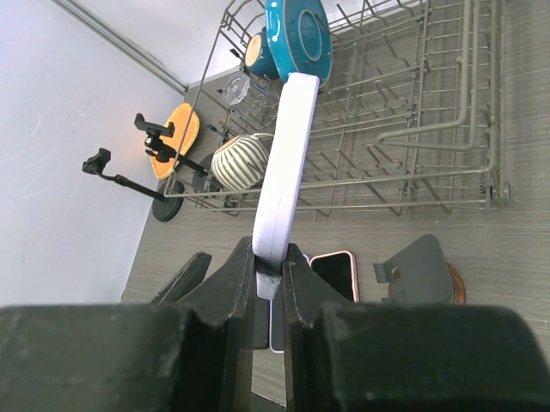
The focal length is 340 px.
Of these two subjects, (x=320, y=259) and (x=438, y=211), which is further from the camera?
(x=320, y=259)

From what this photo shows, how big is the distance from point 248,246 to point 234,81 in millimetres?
568

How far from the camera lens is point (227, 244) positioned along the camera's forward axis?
2.246 feet

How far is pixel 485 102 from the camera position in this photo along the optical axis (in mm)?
466

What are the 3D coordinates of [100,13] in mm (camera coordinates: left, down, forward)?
(446, -489, 846)

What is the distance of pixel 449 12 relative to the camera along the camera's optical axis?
0.550m

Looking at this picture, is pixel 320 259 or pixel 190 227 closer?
pixel 320 259

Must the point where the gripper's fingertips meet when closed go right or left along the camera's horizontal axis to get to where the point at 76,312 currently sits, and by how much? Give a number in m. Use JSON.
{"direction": "left", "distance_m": 0.017}

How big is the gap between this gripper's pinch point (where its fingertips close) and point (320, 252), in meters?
0.408

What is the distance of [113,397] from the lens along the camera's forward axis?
2.8cm

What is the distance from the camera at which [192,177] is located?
0.810 m

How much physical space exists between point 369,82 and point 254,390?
21.90 inches

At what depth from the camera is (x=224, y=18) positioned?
696 mm

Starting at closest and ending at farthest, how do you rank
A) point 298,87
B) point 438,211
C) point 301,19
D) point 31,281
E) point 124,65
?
point 298,87 < point 438,211 < point 301,19 < point 31,281 < point 124,65

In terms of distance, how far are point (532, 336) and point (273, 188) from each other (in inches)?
3.54

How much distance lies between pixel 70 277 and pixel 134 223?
0.209m

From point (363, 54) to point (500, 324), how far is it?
65.8cm

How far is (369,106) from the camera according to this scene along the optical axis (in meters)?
0.583

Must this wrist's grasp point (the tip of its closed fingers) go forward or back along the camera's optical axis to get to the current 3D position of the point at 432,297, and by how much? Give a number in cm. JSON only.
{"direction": "forward", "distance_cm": 18.1}

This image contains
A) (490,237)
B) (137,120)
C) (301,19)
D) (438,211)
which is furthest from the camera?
(137,120)

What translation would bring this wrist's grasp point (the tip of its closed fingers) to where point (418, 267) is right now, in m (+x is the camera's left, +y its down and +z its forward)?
(-0.154, 0.048, 0.206)

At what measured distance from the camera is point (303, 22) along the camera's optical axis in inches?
20.83

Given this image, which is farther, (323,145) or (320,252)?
(323,145)

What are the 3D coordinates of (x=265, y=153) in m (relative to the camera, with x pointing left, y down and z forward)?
(0.017, -0.089, 0.573)

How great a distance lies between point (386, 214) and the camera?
502 mm

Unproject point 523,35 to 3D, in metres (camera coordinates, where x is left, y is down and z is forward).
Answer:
(-0.347, -0.239, 0.467)

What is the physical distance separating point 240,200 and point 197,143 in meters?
0.310
